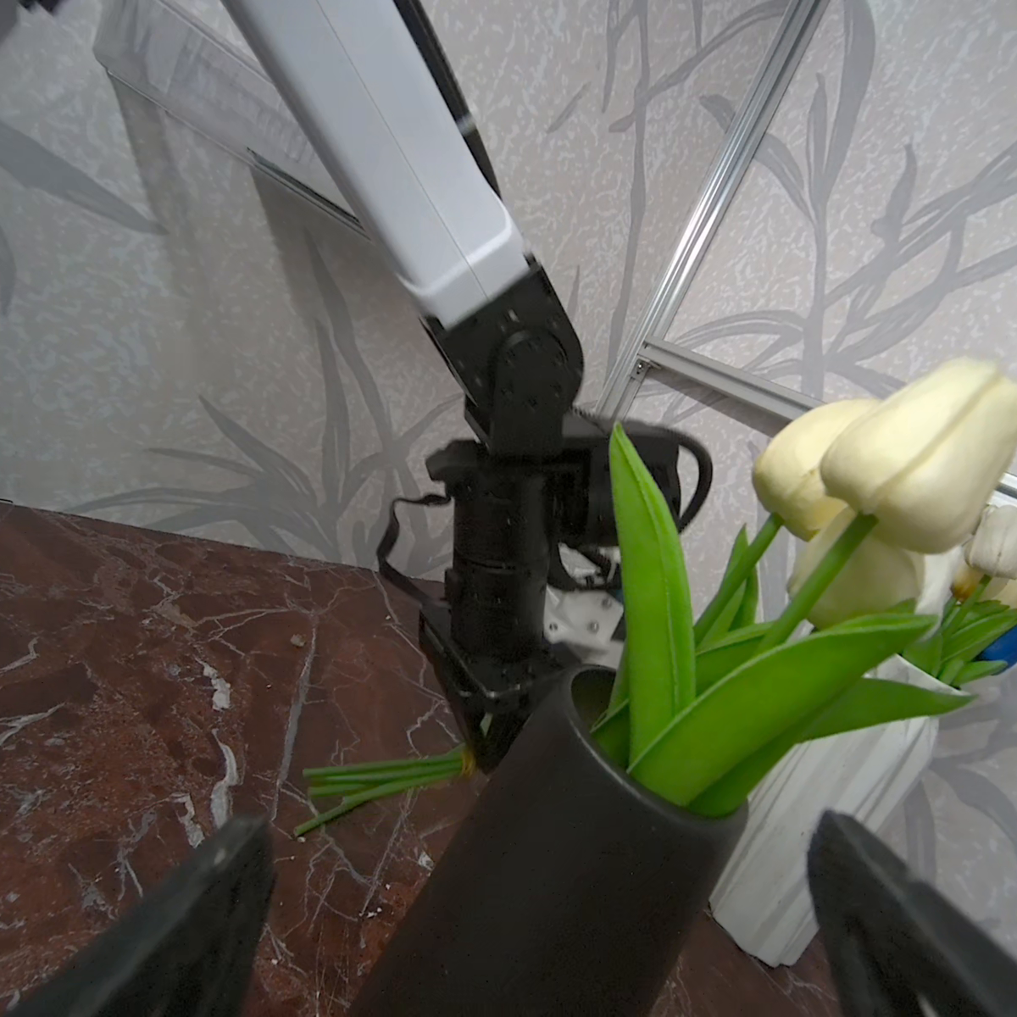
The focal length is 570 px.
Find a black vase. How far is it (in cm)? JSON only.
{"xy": [547, 923], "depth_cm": 16.8}
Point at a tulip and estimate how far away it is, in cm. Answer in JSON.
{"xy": [914, 464], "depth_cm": 14.5}
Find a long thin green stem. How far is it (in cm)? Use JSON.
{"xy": [863, 524], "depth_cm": 15.3}
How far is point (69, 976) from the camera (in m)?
0.062
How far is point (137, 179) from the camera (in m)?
0.513
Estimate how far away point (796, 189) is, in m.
0.735
